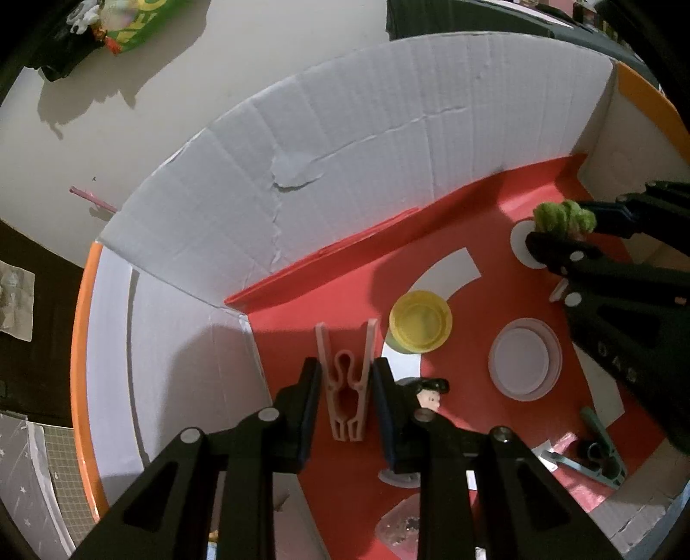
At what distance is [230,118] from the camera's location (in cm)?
6.7

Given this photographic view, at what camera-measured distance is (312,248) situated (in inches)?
5.31

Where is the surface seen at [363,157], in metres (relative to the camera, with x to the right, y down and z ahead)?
(0.008, -0.057, 0.098)

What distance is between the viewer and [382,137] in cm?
9.2

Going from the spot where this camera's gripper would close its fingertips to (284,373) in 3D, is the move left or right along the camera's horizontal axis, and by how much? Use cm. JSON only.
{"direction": "left", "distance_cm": 3.5}

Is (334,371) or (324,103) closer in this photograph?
(324,103)

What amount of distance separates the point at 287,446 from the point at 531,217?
17.2cm

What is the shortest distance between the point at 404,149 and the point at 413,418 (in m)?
0.10

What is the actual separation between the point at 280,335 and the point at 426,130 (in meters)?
0.13

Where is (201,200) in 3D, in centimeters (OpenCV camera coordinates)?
(-5.5, -3.7, 8.7)

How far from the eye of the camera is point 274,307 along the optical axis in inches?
6.20

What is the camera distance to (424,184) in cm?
12.0

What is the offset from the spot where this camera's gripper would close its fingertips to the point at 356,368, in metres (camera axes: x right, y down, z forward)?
(0.006, 0.002, -0.002)

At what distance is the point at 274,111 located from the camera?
71 millimetres

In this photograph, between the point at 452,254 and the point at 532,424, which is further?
the point at 452,254

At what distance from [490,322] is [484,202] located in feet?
0.23

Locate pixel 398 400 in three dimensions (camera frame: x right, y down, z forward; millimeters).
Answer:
(18, 37, 86)

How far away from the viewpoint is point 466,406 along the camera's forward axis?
113mm

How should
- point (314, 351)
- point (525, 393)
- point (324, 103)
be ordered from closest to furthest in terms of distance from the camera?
point (324, 103)
point (525, 393)
point (314, 351)

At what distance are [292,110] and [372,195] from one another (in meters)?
0.06

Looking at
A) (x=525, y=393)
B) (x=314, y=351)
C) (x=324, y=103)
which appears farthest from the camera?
(x=314, y=351)

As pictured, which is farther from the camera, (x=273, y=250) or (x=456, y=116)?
(x=273, y=250)

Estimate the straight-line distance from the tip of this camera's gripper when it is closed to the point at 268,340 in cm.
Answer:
5.2

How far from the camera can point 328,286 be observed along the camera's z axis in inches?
6.01

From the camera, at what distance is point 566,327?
107 millimetres

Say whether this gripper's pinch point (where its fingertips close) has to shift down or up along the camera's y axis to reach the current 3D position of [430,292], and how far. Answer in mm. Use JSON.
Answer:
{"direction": "up", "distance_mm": 36}
